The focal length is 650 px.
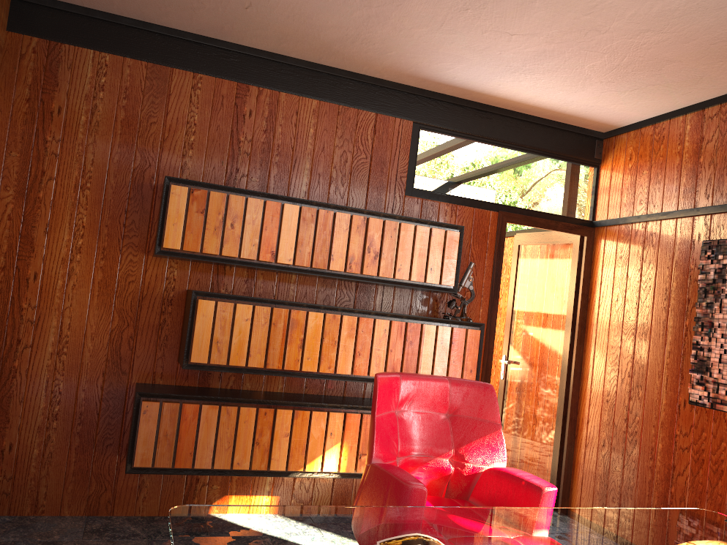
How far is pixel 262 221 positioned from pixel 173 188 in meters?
0.46

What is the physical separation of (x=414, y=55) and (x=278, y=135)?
87cm

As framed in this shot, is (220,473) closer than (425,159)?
Yes

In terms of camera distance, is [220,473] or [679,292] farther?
[679,292]

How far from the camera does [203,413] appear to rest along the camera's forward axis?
126 inches

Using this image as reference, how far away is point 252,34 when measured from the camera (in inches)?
135

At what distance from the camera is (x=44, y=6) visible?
327 cm

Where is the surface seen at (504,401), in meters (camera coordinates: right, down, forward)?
(1.06, 0.97, 4.86)

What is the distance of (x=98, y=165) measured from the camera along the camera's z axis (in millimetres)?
3354

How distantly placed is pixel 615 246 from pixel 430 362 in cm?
152

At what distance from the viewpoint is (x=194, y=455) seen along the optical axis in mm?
3215

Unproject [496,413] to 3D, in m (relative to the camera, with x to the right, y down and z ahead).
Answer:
(0.56, 0.59, 2.72)

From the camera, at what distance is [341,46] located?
3.44 m

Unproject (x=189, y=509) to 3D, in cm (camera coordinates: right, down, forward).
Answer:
(-46, 63, 172)

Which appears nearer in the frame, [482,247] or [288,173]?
[288,173]

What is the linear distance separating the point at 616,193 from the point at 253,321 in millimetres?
2509

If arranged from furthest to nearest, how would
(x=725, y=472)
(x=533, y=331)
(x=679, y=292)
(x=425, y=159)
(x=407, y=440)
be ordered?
1. (x=533, y=331)
2. (x=425, y=159)
3. (x=679, y=292)
4. (x=725, y=472)
5. (x=407, y=440)

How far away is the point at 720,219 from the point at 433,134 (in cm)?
168

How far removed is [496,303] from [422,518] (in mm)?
2396

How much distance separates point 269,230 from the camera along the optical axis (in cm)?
332

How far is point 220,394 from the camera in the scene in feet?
10.9

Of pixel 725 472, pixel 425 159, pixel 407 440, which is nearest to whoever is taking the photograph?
pixel 407 440

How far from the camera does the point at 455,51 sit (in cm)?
333
